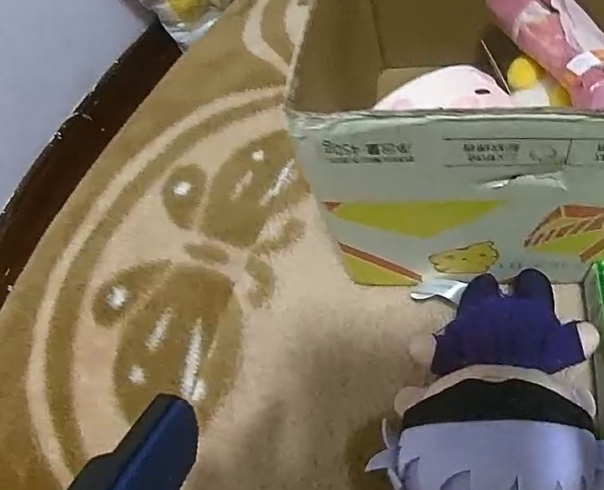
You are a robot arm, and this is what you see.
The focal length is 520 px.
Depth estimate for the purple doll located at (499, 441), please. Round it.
5 inches
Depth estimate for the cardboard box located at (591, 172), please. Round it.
5 inches
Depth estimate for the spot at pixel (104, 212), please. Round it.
13 inches
